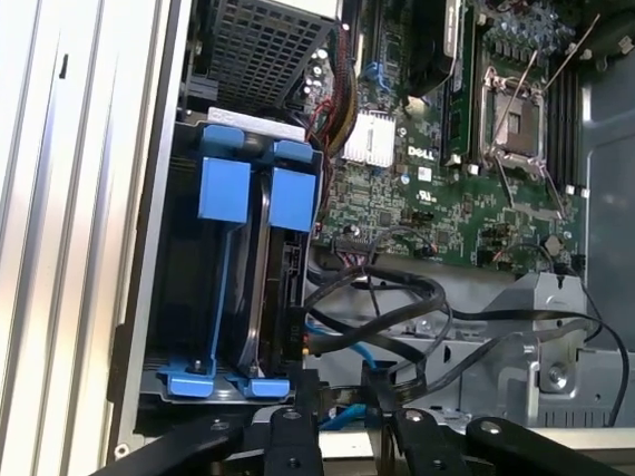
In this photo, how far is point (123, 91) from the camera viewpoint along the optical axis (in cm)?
33.3

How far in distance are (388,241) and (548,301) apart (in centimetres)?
12.5

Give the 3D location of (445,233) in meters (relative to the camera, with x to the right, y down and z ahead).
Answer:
(0.110, -0.004, 0.383)

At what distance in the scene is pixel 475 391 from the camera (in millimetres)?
270

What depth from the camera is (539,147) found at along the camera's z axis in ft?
1.415

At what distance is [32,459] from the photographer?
0.914 ft

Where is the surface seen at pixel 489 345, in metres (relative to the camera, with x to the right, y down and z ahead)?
(0.103, 0.064, 0.263)

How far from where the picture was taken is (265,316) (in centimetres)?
19.3

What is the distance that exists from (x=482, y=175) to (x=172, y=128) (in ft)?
1.028

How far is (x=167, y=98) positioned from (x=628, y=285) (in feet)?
1.387

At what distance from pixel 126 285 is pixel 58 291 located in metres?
0.044

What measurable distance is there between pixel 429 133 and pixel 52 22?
306 mm

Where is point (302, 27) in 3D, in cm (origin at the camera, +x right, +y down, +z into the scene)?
(-0.7, -9.9, 21.0)

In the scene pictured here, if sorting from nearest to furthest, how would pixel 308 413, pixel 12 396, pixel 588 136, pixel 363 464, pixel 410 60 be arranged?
pixel 308 413, pixel 363 464, pixel 12 396, pixel 410 60, pixel 588 136

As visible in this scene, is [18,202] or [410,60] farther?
[410,60]

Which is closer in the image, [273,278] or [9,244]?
[273,278]

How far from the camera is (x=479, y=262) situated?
39.2cm

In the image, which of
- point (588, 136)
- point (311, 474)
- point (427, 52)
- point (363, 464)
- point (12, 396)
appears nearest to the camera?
point (311, 474)

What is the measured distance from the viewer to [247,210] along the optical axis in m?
0.203

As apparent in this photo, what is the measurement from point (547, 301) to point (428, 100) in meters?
0.188

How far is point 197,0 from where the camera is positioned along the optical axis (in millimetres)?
196

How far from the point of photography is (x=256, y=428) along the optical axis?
112mm

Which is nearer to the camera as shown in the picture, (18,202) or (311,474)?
(311,474)
